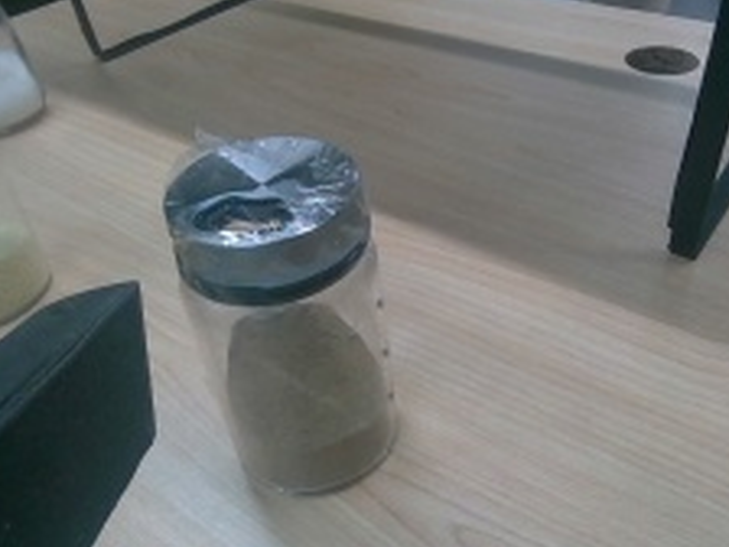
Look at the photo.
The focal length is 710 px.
In this image, the depth of pixel x=678, y=398 is roughly 10 inches.
In this image, the depth of pixel x=304, y=180 is roughly 7 inches.
In this image, the depth of pixel x=493, y=463 is roughly 10 inches.
In this image, the depth of pixel x=707, y=366 is roughly 11 inches.
In this image, the depth of pixel x=694, y=346 is roughly 11 inches.
In this image, the depth of pixel x=1, y=379 is roughly 3 inches.
